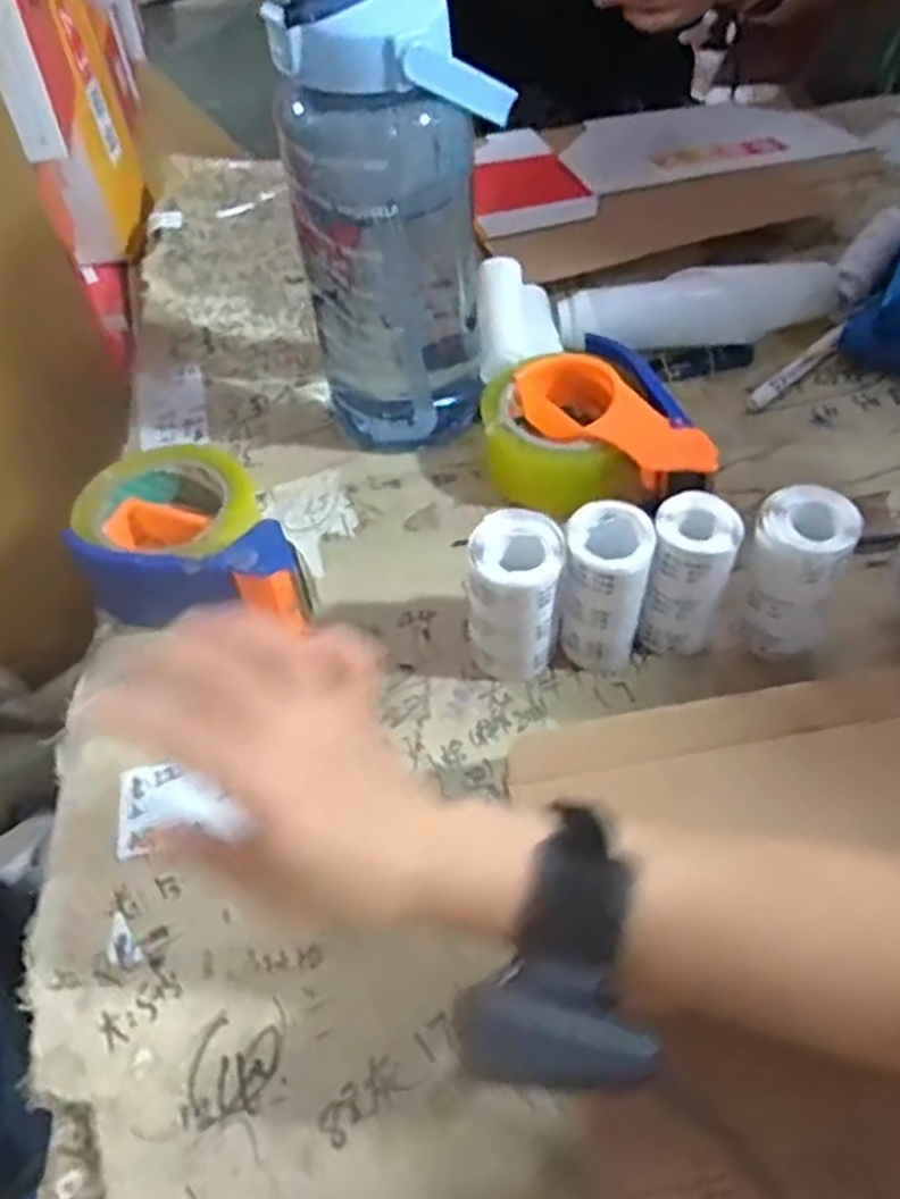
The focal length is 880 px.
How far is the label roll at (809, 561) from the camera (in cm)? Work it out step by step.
Edges: (824, 487), (758, 655)
Actual size ≈ 9.6 cm
Apparent size = √((824 - 758)² + (655 - 487)²) = 180 px
Distance = focal length × actual size / apparent size = 880 × 9.6 / 180 = 46.9 cm
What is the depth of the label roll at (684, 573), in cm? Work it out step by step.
Edges: (704, 492), (680, 655)
Actual size ≈ 8.9 cm
Apparent size = √((704 - 680)² + (655 - 492)²) = 165 px
Distance = focal length × actual size / apparent size = 880 × 8.9 / 165 = 47.5 cm
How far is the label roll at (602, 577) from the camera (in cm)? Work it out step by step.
Edges: (612, 501), (602, 674)
Actual size ≈ 9.4 cm
Apparent size = √((612 - 602)² + (674 - 501)²) = 173 px
Distance = focal length × actual size / apparent size = 880 × 9.4 / 173 = 47.8 cm
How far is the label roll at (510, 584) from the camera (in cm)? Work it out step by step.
Edges: (516, 508), (516, 681)
Actual size ≈ 9.3 cm
Apparent size = 681 - 508 = 173 px
Distance = focal length × actual size / apparent size = 880 × 9.3 / 173 = 47.3 cm
